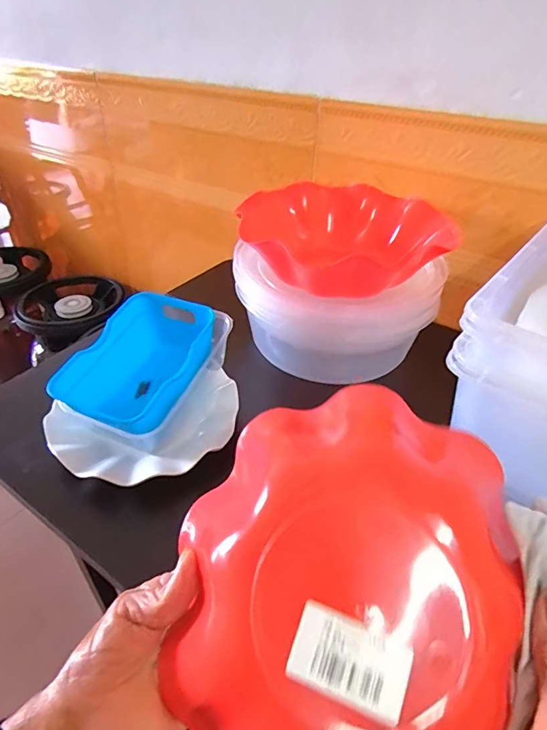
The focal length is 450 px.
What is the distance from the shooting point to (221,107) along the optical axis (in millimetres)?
641

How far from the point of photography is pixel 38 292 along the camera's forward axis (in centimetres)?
99.6

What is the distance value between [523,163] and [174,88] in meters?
0.508

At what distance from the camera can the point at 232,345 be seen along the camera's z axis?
598mm

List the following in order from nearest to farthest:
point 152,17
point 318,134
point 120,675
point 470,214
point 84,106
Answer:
point 120,675, point 470,214, point 318,134, point 84,106, point 152,17

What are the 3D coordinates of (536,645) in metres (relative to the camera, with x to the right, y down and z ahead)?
(0.121, 0.129, 0.210)

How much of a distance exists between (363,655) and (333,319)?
1.003ft

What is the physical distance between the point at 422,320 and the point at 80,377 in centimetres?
35.2

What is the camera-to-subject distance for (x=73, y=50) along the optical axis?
1.021 m

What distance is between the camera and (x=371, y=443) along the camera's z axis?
25.5cm

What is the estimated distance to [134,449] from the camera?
1.396 feet

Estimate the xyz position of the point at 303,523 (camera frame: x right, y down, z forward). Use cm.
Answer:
(1.5, 7.8, 22.3)

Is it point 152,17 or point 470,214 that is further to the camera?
point 152,17

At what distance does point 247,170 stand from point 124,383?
41.4 cm

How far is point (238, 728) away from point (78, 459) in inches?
10.44

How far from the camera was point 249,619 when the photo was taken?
0.211 meters

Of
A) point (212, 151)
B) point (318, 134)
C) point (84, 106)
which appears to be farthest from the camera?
point (84, 106)

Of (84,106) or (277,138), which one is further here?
(84,106)

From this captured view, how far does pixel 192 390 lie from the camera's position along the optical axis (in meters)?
0.486

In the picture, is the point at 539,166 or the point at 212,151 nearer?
the point at 539,166

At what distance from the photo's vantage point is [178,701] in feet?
0.818

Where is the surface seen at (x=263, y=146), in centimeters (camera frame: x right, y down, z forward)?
(-1.4, -32.2, 65.2)

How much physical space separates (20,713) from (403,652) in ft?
0.697
